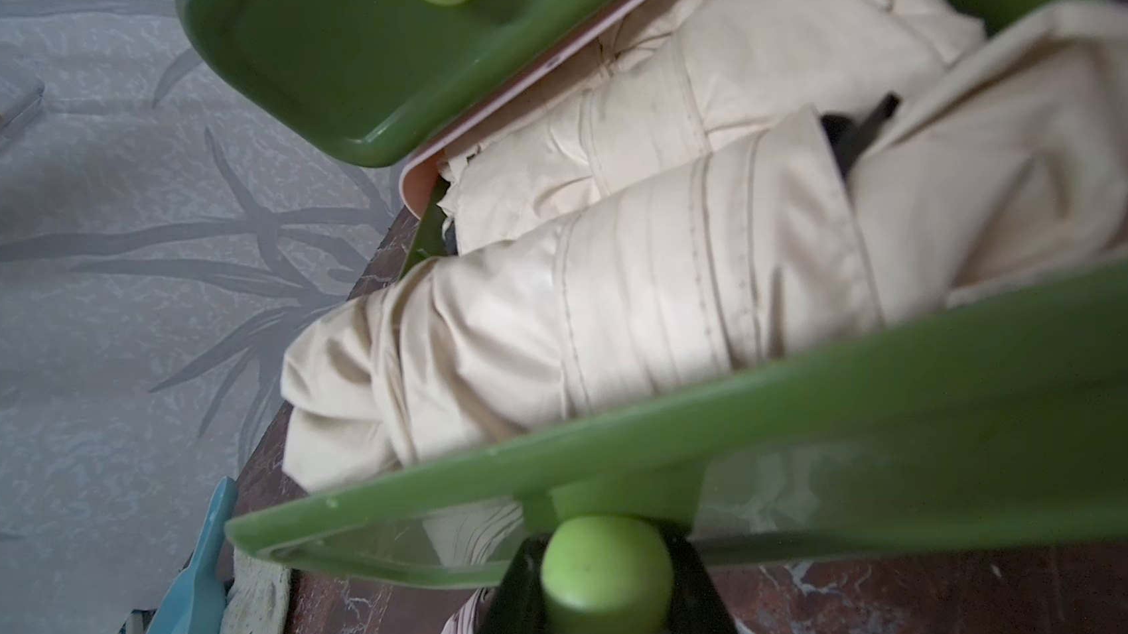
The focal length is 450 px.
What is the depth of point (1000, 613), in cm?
13.0
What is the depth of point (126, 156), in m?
0.508
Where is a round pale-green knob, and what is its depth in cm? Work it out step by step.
Location: (606, 559)
Endpoints: (544, 593), (671, 593)
Apparent size = 671 − 544 = 127 px
Actual size ≈ 2.0 cm
Depth = focal length × actual size ÷ apparent size = 450 × 2.0 ÷ 127 = 7.1 cm
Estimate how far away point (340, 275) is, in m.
0.667
